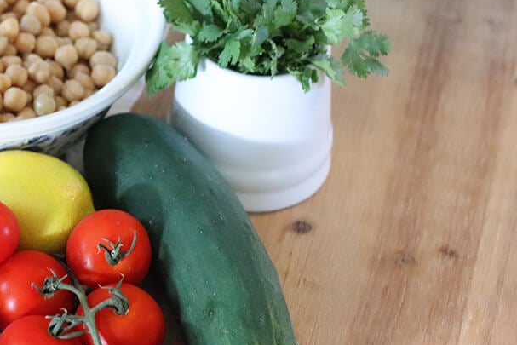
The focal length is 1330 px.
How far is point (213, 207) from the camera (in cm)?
70.5
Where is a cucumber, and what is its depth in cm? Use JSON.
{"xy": [209, 278], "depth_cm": 67.7}
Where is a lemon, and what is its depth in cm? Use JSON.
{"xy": [31, 195], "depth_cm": 71.7}
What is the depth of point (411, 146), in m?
0.82
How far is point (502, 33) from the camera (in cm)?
89.7
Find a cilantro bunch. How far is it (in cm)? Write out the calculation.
Location: (265, 21)
Edges: (163, 14), (388, 40)
Apparent size = √((388 - 163)² + (40 - 14)²) = 226 px
Physical size ≈ 12.1 cm
Distance from the camera = focal length × physical size / apparent size = 1330 × 12.1 / 226 = 71.2 cm
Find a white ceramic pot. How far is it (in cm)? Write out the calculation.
Location: (259, 133)
Edges: (179, 82), (327, 175)
Apparent size = √((327 - 179)² + (175 - 82)²) = 175 px
Physical size ≈ 9.8 cm
Distance from the camera = focal length × physical size / apparent size = 1330 × 9.8 / 175 = 74.5 cm
